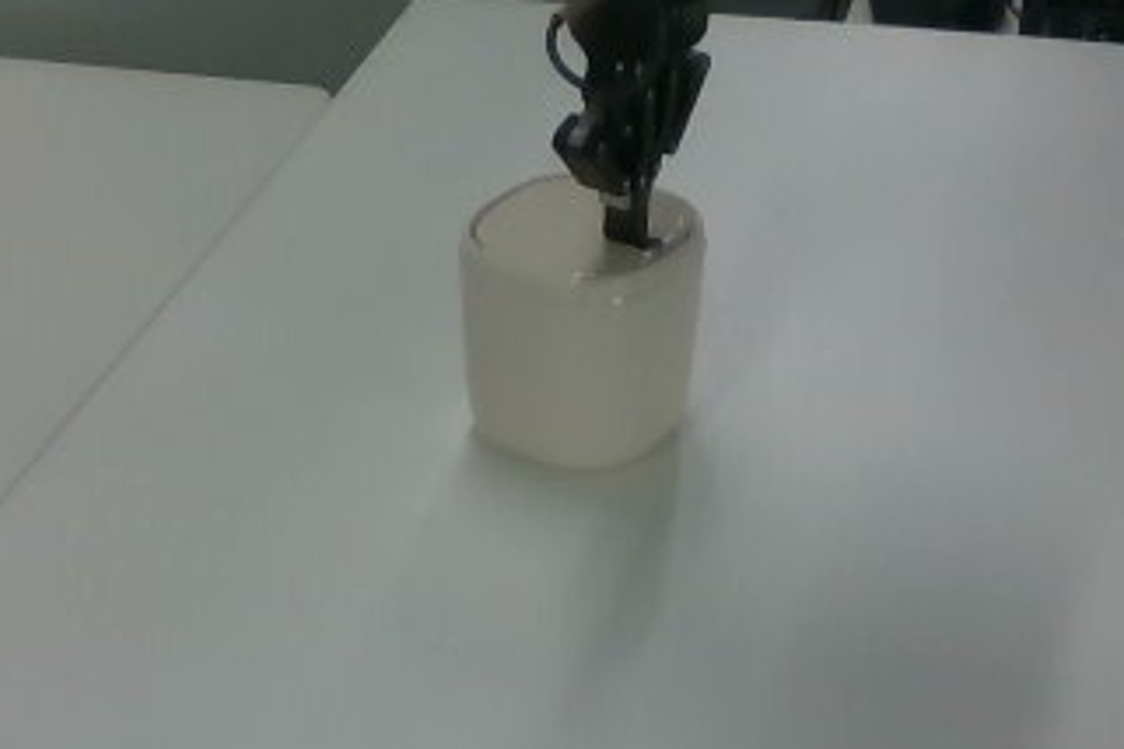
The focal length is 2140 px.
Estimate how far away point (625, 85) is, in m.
1.137
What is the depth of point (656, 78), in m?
1.162
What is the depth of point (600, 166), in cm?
114.8
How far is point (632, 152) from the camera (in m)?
1.174
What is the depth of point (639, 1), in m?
1.098
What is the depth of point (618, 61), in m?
1.122
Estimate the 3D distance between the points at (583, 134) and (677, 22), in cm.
7.5
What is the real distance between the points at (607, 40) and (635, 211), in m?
0.120
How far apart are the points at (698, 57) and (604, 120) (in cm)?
8.3
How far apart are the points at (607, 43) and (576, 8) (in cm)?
2.6
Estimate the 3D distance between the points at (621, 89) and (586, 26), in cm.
3.9
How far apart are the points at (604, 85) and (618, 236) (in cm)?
10.6
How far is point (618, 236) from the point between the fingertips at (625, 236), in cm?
1.6
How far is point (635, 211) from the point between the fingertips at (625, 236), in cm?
2.7
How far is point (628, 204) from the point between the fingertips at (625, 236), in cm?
3.0
